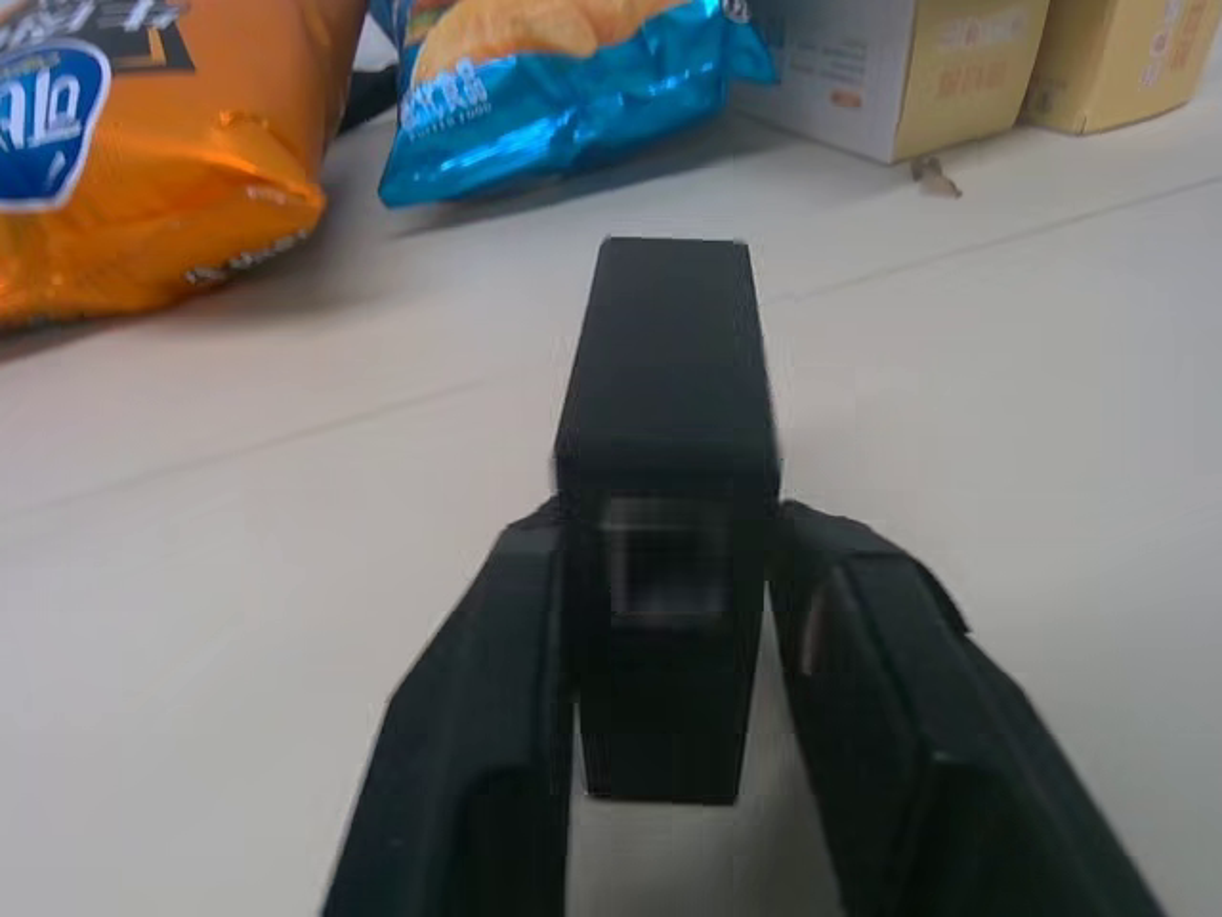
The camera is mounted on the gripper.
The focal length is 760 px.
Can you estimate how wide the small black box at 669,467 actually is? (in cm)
about 2.1 cm
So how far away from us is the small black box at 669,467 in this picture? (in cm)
about 7.5 cm
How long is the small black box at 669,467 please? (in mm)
about 78 mm
